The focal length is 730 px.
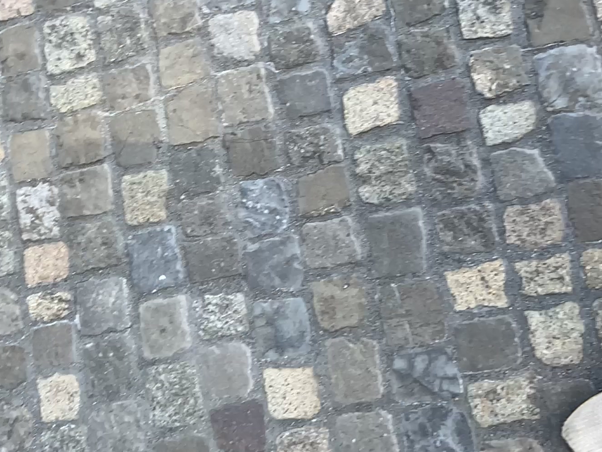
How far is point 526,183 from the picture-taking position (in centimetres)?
115

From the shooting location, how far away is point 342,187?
122 centimetres

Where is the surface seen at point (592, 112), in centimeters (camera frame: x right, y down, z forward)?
(45, -18, 115)

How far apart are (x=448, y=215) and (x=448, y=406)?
30cm

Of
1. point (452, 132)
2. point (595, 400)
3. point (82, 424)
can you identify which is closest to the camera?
point (595, 400)

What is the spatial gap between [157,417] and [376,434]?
377mm

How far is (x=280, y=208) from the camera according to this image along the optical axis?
1238 mm

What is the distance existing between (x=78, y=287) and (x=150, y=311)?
0.15m

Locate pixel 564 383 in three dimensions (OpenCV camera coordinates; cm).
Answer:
(40, 24, 111)

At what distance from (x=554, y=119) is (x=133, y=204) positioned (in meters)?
0.73

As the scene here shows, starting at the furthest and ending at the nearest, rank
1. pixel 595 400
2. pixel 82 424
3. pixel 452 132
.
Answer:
pixel 82 424, pixel 452 132, pixel 595 400

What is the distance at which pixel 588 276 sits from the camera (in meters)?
1.12

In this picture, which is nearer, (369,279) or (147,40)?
(369,279)

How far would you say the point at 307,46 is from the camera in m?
1.26

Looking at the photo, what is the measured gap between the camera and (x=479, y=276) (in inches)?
45.5

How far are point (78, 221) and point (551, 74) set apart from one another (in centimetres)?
85

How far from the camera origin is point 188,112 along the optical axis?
130 cm

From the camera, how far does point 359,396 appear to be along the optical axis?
1.18 meters

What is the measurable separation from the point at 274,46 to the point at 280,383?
0.58m

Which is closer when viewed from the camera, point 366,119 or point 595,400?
point 595,400

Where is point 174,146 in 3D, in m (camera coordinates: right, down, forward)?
(-0.23, -0.14, 1.30)

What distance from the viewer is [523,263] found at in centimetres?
114
